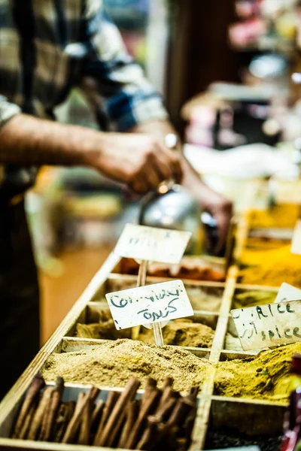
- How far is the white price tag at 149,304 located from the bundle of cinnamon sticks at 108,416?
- My estimate is 175mm.
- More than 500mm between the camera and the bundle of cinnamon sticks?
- yep
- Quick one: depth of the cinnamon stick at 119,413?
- Depth: 910mm.
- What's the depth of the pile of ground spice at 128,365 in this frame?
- I'd estimate 1007mm.
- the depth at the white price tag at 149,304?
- I'd estimate 1048mm.
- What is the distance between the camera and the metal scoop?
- Around 1421mm.
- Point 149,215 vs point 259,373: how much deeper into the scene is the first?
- Around 413mm, I think.
